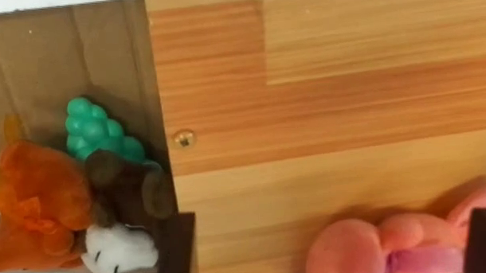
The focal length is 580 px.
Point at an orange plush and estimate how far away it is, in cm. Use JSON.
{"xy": [39, 201], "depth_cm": 25.3}
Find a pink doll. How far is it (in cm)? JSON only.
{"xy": [382, 267], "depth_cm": 23.1}
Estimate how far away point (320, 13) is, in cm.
18.4
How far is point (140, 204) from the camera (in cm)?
26.0
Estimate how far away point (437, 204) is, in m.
0.232
